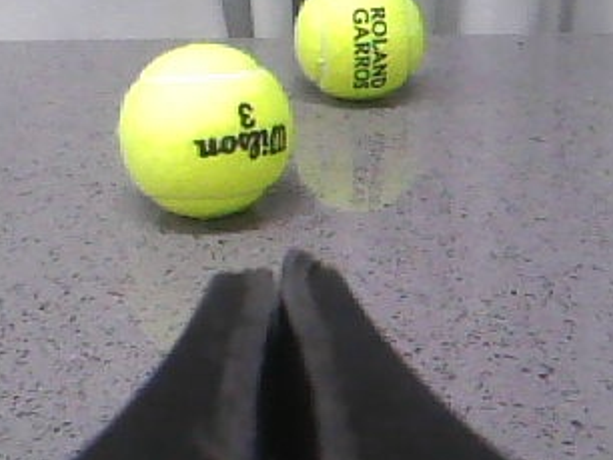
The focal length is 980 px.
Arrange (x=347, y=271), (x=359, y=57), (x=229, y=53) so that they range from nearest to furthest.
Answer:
(x=347, y=271) → (x=229, y=53) → (x=359, y=57)

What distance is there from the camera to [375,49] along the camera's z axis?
1.614 ft

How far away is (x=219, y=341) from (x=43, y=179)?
1.150ft

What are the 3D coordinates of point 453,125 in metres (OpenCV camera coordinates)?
(0.074, -0.053, 0.494)

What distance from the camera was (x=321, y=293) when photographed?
112 mm

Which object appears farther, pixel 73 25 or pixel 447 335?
pixel 73 25

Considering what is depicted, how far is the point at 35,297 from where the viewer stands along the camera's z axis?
0.339 metres

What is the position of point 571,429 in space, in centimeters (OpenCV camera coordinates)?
(7.1, 5.3, 27.7)

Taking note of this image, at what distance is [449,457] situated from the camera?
0.259ft

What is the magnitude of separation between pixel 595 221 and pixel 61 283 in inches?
8.11

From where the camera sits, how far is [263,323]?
10.6 centimetres

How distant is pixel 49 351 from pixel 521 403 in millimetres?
142

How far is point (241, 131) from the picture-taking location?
1.181 ft

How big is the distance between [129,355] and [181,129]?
0.293 feet

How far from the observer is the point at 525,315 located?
12.99 inches

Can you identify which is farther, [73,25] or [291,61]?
[73,25]

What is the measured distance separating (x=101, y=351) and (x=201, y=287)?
4.8 cm

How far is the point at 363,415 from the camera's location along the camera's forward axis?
0.281 feet

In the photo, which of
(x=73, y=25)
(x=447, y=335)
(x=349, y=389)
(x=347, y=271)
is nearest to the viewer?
(x=349, y=389)

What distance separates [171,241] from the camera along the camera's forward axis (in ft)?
1.238

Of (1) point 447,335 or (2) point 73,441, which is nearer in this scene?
(2) point 73,441

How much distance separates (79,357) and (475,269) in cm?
14.2

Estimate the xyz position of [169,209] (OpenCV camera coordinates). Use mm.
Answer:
(-53, -8, 382)
